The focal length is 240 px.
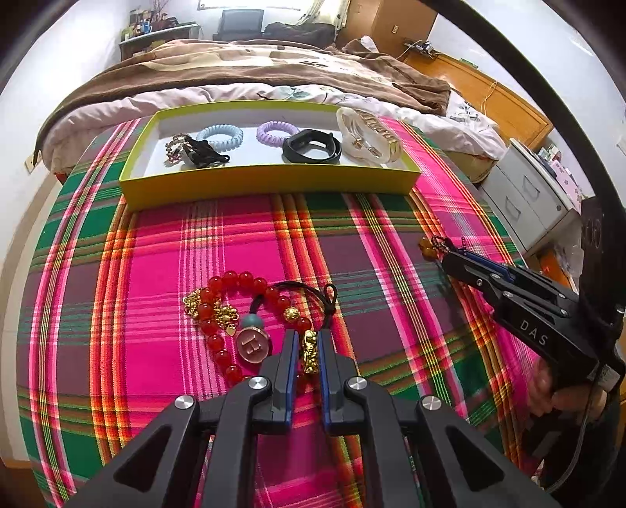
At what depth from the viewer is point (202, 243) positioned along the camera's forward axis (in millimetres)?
158

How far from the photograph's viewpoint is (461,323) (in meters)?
0.169

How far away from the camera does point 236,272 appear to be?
152 millimetres

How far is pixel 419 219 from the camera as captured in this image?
223 millimetres

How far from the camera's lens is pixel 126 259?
0.137 meters

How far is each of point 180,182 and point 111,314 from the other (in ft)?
0.351

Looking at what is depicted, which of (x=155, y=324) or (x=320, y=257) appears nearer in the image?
(x=155, y=324)

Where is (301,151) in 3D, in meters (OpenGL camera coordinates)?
(-0.009, 0.132, -0.236)

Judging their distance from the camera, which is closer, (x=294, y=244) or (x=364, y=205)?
(x=294, y=244)

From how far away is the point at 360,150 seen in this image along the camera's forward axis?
245 mm

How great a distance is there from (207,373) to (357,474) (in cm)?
10.5

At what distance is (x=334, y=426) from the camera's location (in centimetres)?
6.6

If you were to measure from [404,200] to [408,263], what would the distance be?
0.279ft

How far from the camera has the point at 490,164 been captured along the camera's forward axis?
781 mm

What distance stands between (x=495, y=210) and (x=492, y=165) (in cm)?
21.4

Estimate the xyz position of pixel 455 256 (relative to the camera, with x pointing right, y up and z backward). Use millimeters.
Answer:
(113, 13, -163)

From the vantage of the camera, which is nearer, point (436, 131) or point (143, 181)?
point (143, 181)

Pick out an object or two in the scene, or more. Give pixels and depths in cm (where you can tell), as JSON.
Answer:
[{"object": "red bead bracelet", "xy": [232, 312]}, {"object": "black wristband", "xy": [310, 146], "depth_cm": 24.5}]
